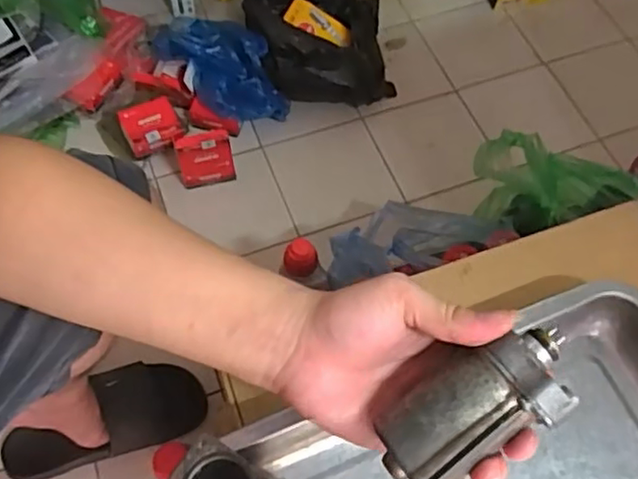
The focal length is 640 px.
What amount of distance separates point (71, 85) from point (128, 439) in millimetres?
570

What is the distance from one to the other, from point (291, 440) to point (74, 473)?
1.849 ft

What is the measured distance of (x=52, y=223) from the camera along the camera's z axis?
0.355 m

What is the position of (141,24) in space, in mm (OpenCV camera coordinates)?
(-339, -409, 1205)

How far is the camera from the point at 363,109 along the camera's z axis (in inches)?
47.16

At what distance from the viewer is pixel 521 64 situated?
128.0cm

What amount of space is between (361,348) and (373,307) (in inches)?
0.88

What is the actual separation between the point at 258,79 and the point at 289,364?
82.8cm

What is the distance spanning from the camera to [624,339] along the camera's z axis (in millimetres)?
520

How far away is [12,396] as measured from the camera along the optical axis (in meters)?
0.453

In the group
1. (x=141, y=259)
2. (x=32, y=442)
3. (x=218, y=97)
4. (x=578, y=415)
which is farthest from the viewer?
(x=218, y=97)

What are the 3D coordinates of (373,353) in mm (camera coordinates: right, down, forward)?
(28, 60, 338)

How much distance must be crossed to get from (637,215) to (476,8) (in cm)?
88.6

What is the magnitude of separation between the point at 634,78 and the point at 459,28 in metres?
0.353

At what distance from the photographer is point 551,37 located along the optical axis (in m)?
1.309

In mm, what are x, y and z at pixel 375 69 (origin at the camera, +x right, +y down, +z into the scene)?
(101, -304, 1146)

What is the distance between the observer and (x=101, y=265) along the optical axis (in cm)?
35.4

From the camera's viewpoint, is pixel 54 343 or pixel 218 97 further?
pixel 218 97

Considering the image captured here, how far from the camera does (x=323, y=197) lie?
46.17 inches

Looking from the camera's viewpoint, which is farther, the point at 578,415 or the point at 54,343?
the point at 578,415

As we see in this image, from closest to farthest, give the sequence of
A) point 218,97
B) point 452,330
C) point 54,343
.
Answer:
point 452,330
point 54,343
point 218,97

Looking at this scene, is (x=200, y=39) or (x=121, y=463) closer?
(x=121, y=463)

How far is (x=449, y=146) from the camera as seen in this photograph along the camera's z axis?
1.167 metres
